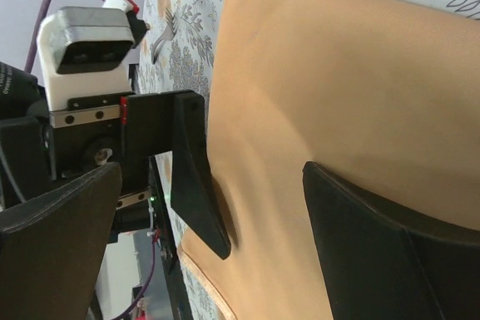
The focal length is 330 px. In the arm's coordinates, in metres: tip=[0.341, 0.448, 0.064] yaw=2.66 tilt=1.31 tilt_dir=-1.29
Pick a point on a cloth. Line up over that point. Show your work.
Cloth: at (368, 94)
Where the gripper would land: (291, 162)
Offset right in the image ≈ 0.046 m
Offset up in the image ≈ 0.034 m
Image right, in the arm's axes = (cos(yaw), sin(yaw)) = (cos(2.66), sin(2.66)) = (-0.886, 0.463)
Image up, in the arm's axes = (-sin(yaw), cos(yaw)) = (-0.463, -0.886)
Move = offset right × image right + offset up × image up = 0.046 × (-0.886, 0.463) + 0.034 × (-0.463, -0.886) = (-0.056, -0.009) m
Goal = tip + move = (0.341, 0.448) + (-0.056, -0.009) = (0.285, 0.439) m
Distance to move = √((-0.056)² + (-0.009)²) = 0.057 m
Lined up to begin with (within 0.02 m)? 0.057 ≥ 0.02, so no
